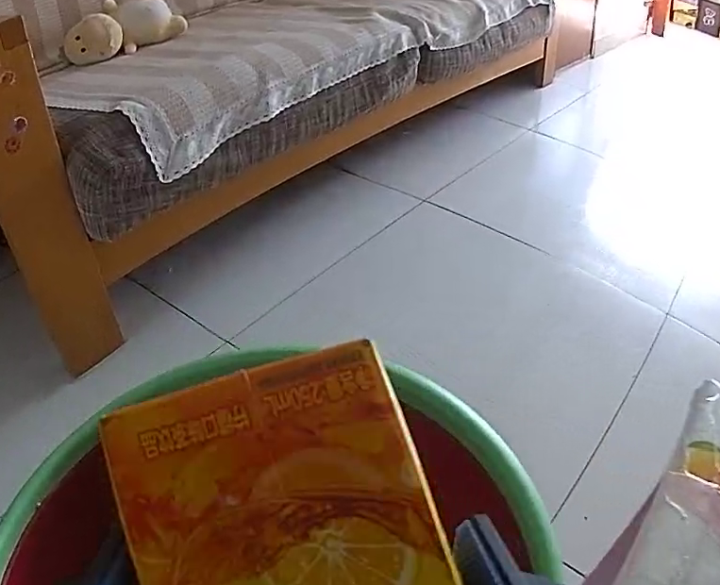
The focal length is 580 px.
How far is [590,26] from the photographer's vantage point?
7.360 ft

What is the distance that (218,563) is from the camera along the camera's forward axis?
0.090m

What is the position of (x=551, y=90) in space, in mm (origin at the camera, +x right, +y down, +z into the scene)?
(709, -759, 1977)

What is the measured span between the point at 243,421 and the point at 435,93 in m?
1.426

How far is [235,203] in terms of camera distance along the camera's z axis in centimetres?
104.6

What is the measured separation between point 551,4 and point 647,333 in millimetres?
1257

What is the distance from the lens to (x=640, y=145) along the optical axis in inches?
64.99

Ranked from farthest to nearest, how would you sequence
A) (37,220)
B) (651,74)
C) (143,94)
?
(651,74) → (143,94) → (37,220)

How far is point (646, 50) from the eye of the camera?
8.893ft

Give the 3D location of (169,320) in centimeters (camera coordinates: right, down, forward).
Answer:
(-33.8, 4.5, 99.6)

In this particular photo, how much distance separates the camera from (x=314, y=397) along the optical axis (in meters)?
0.105

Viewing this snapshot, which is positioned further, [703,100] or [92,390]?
[703,100]

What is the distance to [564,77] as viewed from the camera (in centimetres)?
210.6

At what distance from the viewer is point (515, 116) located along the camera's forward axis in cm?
173.4

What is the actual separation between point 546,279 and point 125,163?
77.9 cm

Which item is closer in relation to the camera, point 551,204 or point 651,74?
point 551,204

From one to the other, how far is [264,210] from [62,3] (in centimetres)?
68.2

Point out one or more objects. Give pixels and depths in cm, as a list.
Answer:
- green-rimmed red bin (4, 531): 20.0 cm
